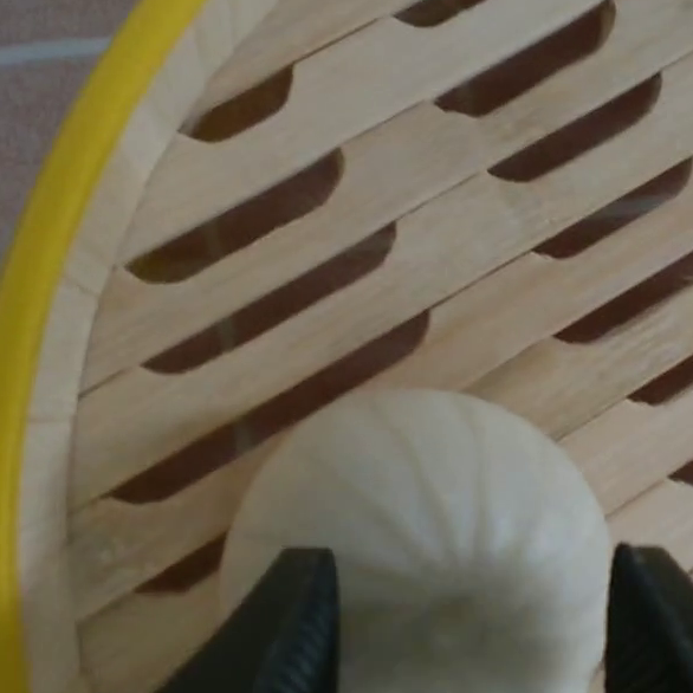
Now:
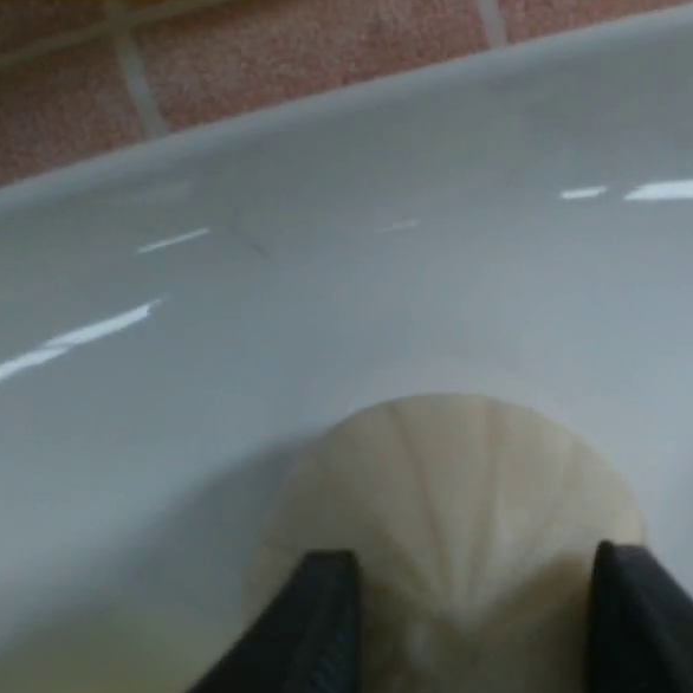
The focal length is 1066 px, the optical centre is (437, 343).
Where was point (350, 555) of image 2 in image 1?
on the gripper
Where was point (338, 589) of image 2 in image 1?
on the gripper
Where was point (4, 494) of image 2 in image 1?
out of view
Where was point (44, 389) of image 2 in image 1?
out of view
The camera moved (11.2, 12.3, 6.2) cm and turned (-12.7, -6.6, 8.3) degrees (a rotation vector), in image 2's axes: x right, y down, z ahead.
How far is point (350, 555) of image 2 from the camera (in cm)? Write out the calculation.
Match in image 1: it moves with the camera, so can't triangulate
Estimated depth ≈ 11.0 cm
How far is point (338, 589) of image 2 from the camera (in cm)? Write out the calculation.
Match in image 1: it moves with the camera, so can't triangulate
Estimated depth ≈ 10.2 cm
